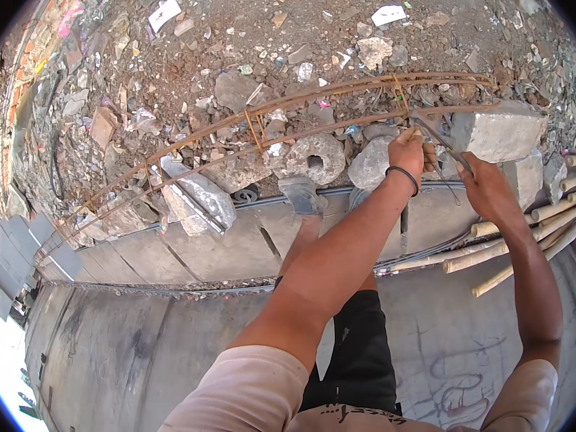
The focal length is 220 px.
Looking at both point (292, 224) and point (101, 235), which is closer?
point (292, 224)

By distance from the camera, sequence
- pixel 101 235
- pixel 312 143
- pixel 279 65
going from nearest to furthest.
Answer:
pixel 279 65 → pixel 312 143 → pixel 101 235

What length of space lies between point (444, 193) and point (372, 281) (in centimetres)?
50.0

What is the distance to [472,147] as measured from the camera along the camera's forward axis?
418mm

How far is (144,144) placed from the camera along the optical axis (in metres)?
0.600

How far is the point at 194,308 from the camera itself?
1.476 metres

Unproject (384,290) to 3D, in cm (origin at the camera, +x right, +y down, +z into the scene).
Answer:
(52.4, 40.5, 107.8)

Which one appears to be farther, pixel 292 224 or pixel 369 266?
pixel 292 224

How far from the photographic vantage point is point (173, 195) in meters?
0.646

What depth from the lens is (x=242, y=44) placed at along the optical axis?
0.356 metres

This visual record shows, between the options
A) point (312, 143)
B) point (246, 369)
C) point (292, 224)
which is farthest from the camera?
point (292, 224)

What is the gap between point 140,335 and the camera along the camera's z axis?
4.586ft

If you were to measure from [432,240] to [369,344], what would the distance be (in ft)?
2.395

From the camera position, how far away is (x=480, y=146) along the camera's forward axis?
1.355 feet

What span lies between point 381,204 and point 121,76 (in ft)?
2.514

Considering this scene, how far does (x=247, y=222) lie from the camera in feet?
3.102

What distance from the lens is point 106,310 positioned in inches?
72.34

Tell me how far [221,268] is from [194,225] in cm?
55.8

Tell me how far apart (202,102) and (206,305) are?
4.714ft

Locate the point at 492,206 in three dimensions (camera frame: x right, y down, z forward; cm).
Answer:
(27.1, -1.5, 20.0)

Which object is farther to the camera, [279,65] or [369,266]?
[279,65]

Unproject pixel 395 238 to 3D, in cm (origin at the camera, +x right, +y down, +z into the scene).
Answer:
(46.5, 9.4, 87.8)

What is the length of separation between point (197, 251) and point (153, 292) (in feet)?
3.336
